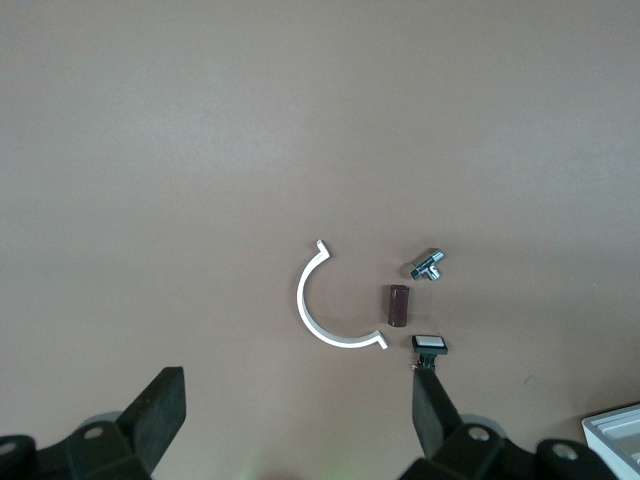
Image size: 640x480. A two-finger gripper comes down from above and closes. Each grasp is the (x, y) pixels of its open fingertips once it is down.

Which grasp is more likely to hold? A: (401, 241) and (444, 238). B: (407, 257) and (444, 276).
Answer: B

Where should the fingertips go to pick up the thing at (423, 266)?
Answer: [[418, 252], [438, 281]]

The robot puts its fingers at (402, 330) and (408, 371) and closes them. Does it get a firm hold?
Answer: No

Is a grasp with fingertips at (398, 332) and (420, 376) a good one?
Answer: No

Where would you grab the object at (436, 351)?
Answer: [[409, 356], [448, 337]]

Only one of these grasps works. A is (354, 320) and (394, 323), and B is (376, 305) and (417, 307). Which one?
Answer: B

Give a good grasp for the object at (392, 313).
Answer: [[381, 303], [412, 304]]

